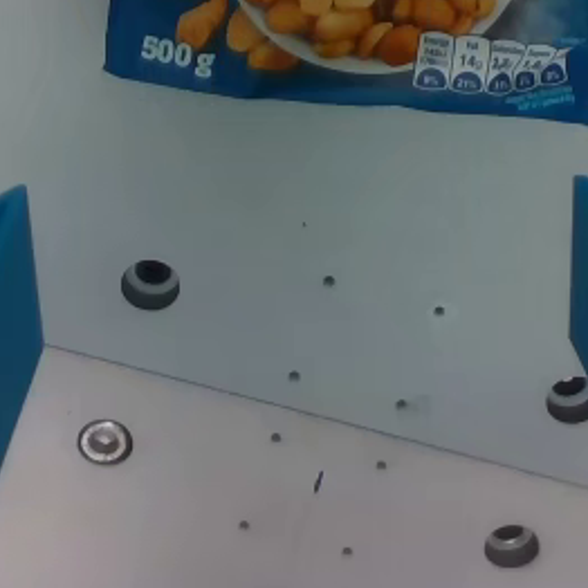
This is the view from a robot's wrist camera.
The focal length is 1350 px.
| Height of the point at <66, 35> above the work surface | 0 mm |
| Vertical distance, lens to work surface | 357 mm |
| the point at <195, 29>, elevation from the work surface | 22 mm |
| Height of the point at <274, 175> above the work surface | 0 mm |
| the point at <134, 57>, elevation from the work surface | 21 mm |
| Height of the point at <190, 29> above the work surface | 22 mm |
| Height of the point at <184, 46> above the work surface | 22 mm |
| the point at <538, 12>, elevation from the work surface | 28 mm |
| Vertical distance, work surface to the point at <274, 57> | 25 mm |
